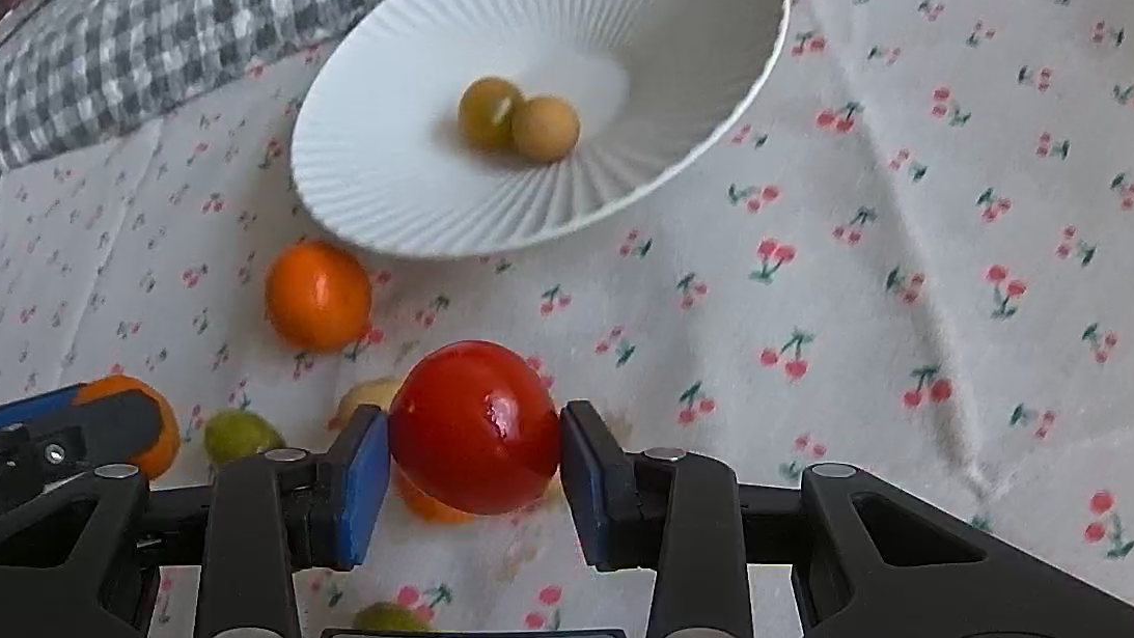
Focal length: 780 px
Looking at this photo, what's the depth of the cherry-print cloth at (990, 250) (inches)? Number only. 7.9
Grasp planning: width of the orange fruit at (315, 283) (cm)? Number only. 4.0
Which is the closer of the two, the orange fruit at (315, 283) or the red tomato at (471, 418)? red tomato
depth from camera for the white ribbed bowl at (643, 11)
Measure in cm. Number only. 32.5
